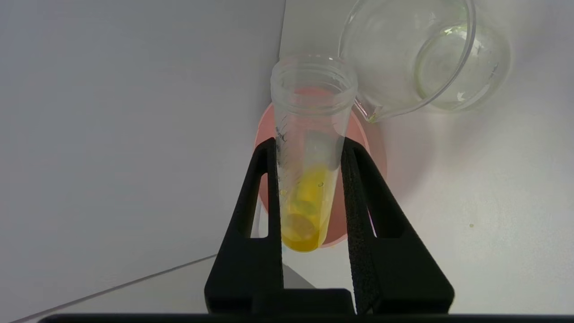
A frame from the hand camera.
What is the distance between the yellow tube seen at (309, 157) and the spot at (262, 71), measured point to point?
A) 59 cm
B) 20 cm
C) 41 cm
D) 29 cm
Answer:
D
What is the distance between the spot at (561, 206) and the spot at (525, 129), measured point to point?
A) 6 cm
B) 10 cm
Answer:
A
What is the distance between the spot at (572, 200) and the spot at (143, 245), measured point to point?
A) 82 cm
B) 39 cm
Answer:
B
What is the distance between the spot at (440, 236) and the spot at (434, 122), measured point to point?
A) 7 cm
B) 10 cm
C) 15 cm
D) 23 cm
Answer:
B
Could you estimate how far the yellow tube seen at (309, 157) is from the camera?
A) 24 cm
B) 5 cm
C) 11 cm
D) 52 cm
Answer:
C
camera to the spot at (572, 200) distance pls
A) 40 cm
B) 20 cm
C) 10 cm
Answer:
B
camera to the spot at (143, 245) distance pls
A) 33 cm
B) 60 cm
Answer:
A
